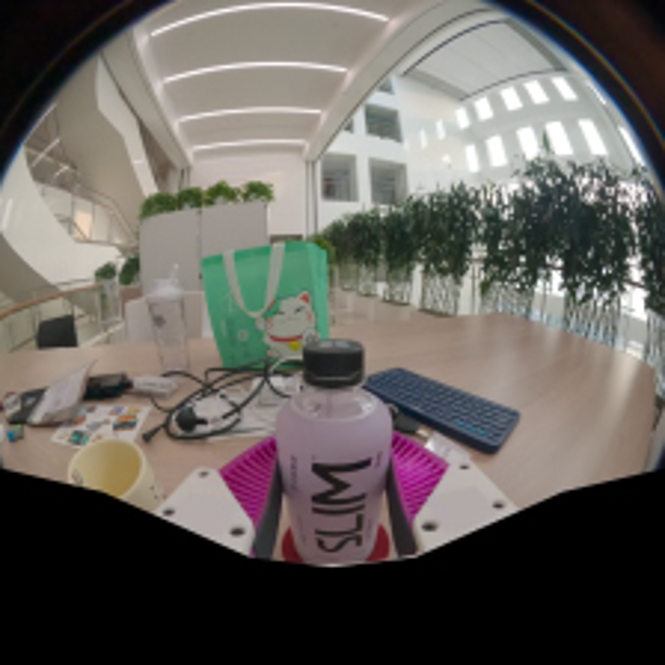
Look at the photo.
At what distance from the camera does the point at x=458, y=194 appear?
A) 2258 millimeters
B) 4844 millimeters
A) 2258 millimeters
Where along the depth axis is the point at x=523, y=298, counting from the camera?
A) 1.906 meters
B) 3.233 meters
A) 1.906 meters
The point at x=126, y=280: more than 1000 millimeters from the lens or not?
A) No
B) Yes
B) Yes
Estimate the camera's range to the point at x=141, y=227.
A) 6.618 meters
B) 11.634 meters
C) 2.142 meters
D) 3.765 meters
C) 2.142 meters
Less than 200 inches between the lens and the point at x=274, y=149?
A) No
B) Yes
A) No
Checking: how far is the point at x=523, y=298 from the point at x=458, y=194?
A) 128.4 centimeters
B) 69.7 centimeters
A) 128.4 centimeters
